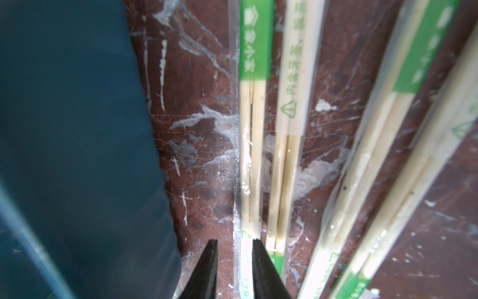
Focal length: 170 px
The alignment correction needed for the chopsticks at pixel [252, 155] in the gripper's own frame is 9 millimetres right and 47 millimetres up.
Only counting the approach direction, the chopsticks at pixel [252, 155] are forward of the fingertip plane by 13 millimetres.
